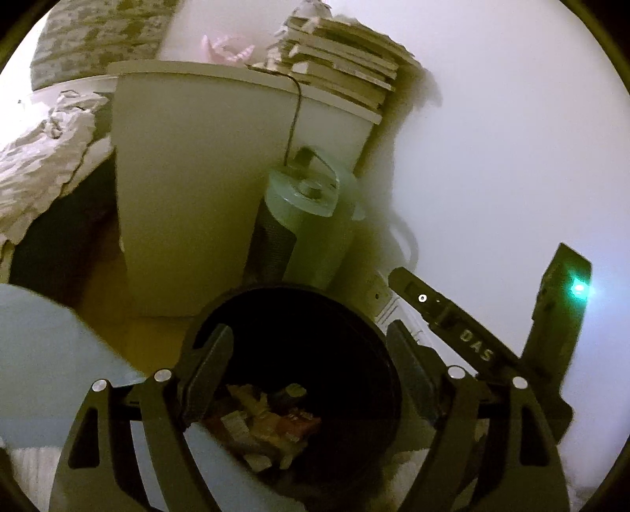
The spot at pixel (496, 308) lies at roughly 29.4 cm from the camera.
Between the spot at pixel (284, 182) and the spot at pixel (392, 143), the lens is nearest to the spot at pixel (284, 182).
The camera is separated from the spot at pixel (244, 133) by 42.3 cm.
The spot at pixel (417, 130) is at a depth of 43.2 cm.
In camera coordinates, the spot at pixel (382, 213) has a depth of 53.8 cm.
